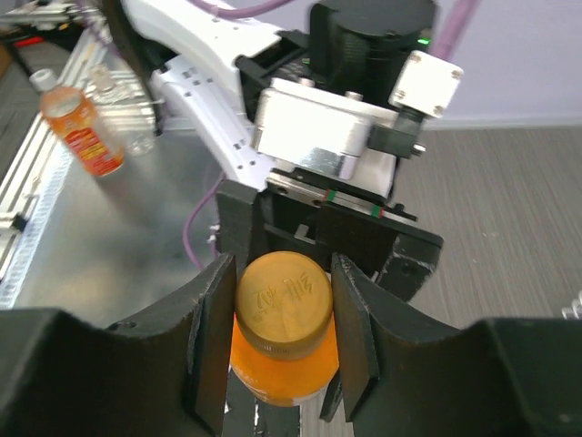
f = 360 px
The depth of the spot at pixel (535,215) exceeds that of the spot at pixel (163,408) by 55 cm.
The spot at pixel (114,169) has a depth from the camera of 69 cm.
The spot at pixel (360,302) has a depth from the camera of 9 cm.
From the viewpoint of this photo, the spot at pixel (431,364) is 5 cm away.
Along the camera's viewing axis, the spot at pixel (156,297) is 57 cm out.
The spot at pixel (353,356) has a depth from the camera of 10 cm.
